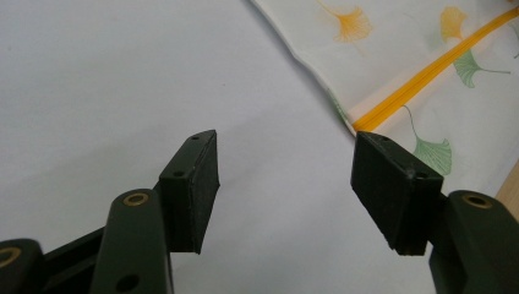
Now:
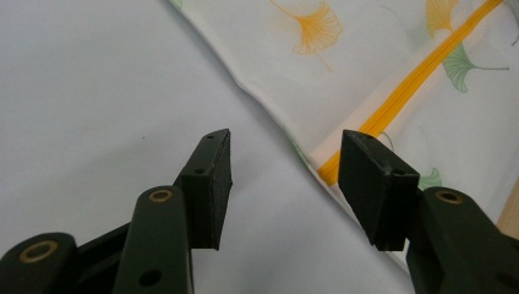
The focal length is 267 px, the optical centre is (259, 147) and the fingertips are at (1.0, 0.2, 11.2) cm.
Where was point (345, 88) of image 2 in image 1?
[375, 69]
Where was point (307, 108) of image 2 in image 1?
[346, 78]
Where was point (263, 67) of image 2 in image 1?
[311, 47]
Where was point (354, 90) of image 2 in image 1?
[381, 71]
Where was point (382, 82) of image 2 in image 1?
[404, 69]
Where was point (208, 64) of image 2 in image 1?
[270, 39]
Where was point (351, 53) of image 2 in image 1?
[380, 45]
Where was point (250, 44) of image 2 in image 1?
[301, 29]
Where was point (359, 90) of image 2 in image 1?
[385, 72]
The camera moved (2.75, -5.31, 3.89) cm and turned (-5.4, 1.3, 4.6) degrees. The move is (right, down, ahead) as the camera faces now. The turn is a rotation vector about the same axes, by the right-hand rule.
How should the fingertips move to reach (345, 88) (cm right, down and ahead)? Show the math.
Match in image 1: (375, 69)
Lens distortion: small
Without the rotation = (375, 69) rotated by (5.4, -1.3, -4.6) degrees = (364, 33)
Parallax in y = 33 - 88 = -55 px
Pixels from centre = 33 - 147 = -114 px
Depth = (focal length * move down - pixels from centre * move ahead) / parallax = (267 * (-5.31) - (-114) * 3.89) / (-55) = (-1417.77 - (-443.46)) / (-55) = -974.31 / (-55) = 17.7 cm
Right of the camera = (x - centre x) * depth / focal length = (345 - 259) * 17.7 / 267 = 5.7 cm
Down from the camera = (y - centre y) * depth / focal length = (88 - 147) * 17.7 / 267 = -3.9 cm
From the fingertips = (right, down, depth) - fingertips = (5.7, -3.9, 17.7) - (1.0, 0.2, 11.2) = (4.7, -4.1, 6.5) cm
Would the fingertips close on that exact spot? no
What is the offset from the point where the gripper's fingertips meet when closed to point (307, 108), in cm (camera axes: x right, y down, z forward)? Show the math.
Match in image 1: (346, 78)
Lens distortion: small
Without the rotation = (346, 78) rotated by (5.4, -1.3, -4.6) degrees = (335, 44)
Parallax in y = 44 - 108 = -64 px
Pixels from centre = 44 - 147 = -103 px
Depth = (focal length * move down - pixels from centre * move ahead) / parallax = (267 * (-5.31) - (-103) * 3.89) / (-64) = (-1417.77 - (-400.67)) / (-64) = -1017.1 / (-64) = 15.9 cm
Right of the camera = (x - centre x) * depth / focal length = (307 - 259) * 15.9 / 267 = 2.9 cm
Down from the camera = (y - centre y) * depth / focal length = (108 - 147) * 15.9 / 267 = -2.3 cm
From the fingertips = (right, down, depth) - fingertips = (2.9, -2.3, 15.9) - (1.0, 0.2, 11.2) = (1.9, -2.5, 4.7) cm
Would the fingertips close on that exact spot? no
